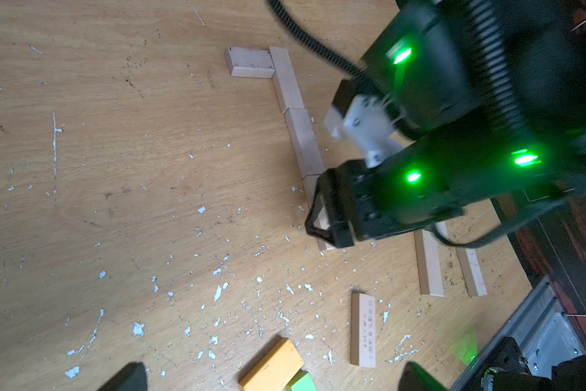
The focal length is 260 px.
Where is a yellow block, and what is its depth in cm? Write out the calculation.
Location: (266, 379)
Endpoints: (259, 362), (285, 387)
Size in pixels = sqrt((285 - 259)^2 + (387 - 362)^2) = 36 px
Physical size: about 3.3 cm
Depth = focal length * physical size / size in pixels = 260 * 3.3 / 36 = 23.8 cm
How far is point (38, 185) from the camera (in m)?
0.22
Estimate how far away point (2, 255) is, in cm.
19.7
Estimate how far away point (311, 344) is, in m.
0.28
